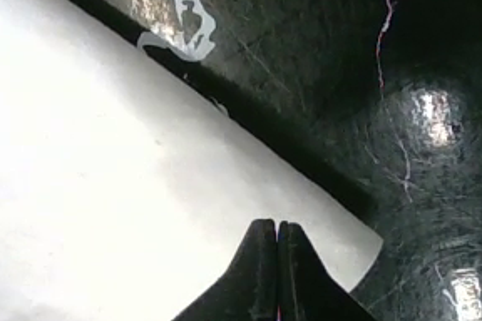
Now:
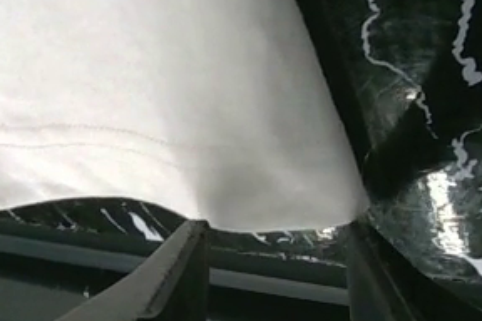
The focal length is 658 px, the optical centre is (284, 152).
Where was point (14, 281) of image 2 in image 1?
out of view
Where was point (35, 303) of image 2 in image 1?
out of view
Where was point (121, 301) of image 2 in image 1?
on the gripper
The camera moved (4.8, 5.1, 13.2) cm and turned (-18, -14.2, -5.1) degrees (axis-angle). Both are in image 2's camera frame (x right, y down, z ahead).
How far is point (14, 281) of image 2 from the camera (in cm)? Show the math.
Same point in image 1: out of view, so can't triangulate
Depth by eye ≈ 28.1 cm
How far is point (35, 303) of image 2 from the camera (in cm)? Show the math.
Same point in image 1: out of view, so can't triangulate
Depth by eye ≈ 29.0 cm
